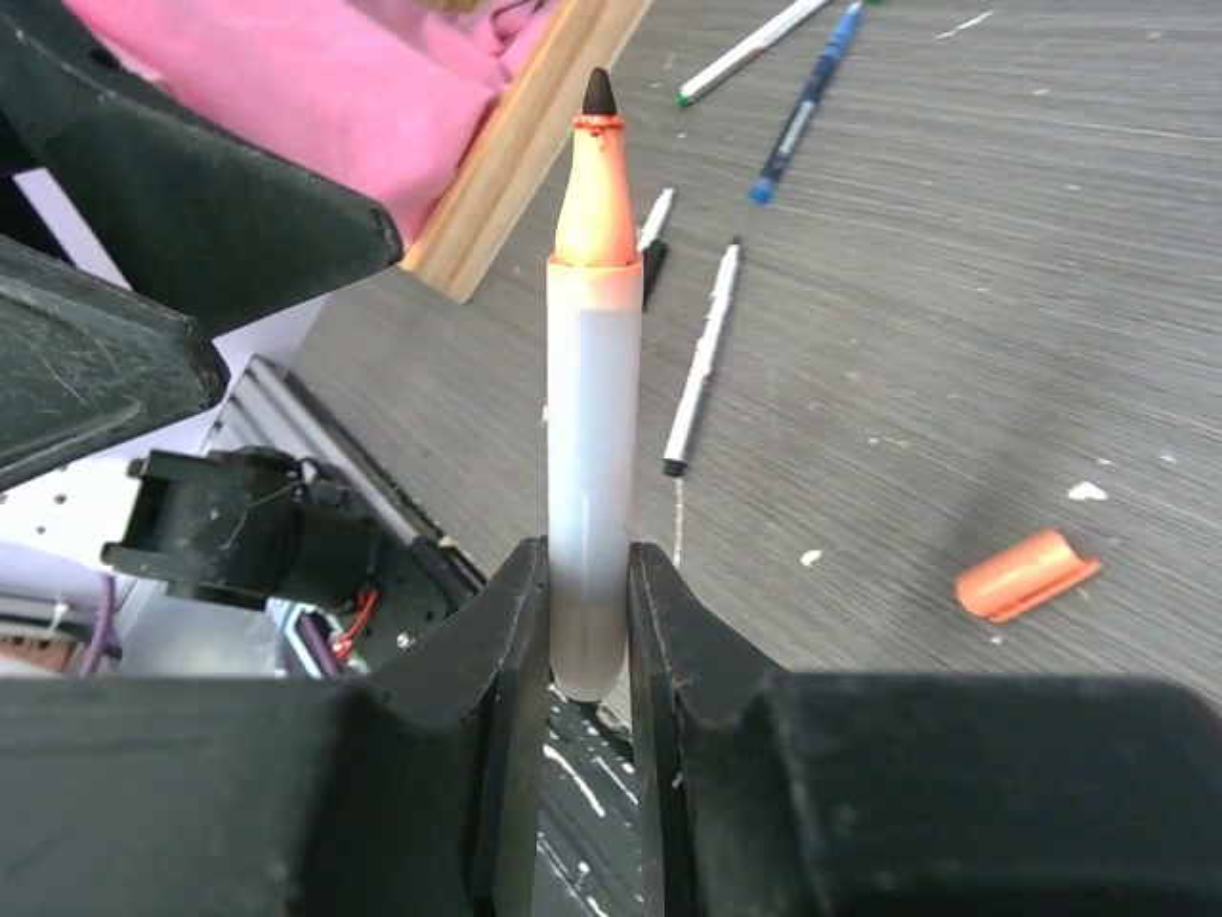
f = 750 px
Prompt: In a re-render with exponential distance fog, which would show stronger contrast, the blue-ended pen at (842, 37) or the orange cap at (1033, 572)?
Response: the orange cap

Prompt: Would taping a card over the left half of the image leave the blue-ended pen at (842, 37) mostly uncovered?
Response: yes

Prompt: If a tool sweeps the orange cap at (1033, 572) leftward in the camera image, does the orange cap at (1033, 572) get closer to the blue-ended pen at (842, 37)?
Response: yes

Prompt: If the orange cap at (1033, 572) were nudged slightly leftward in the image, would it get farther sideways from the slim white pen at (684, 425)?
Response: no

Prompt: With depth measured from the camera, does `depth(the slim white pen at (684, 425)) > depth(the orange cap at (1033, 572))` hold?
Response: yes

